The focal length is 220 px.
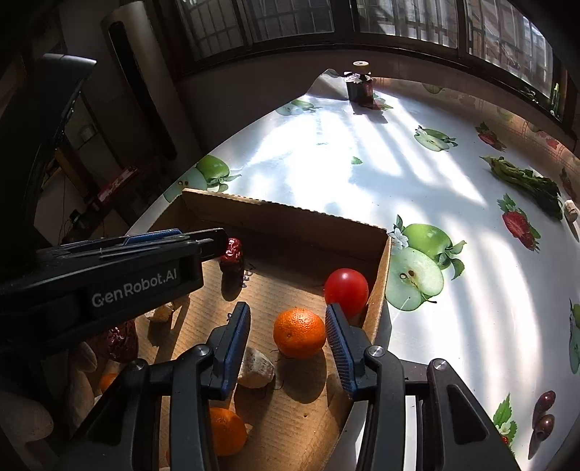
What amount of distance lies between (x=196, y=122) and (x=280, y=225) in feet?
6.34

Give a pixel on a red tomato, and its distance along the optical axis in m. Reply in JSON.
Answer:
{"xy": [346, 290], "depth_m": 0.132}

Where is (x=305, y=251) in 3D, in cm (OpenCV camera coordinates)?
(1.3, 1.3, 18.0)

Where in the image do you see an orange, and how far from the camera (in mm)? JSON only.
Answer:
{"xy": [299, 333], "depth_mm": 115}

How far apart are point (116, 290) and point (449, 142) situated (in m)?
0.43

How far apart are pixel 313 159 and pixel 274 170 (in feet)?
0.17

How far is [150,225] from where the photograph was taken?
0.717ft

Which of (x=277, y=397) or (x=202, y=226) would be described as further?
(x=202, y=226)

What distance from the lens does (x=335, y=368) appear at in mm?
124

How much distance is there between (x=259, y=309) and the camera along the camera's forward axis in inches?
6.15

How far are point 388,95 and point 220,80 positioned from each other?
1.35 meters

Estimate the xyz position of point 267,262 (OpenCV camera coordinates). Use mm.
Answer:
(-18, 22, 181)

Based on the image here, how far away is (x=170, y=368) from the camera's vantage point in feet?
0.20

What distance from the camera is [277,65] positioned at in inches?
40.78

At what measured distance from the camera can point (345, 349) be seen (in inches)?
3.07

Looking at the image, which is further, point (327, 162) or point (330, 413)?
point (327, 162)

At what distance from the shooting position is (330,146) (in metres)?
0.29

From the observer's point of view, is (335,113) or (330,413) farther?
(335,113)

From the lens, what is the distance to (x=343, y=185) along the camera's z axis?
23.4cm
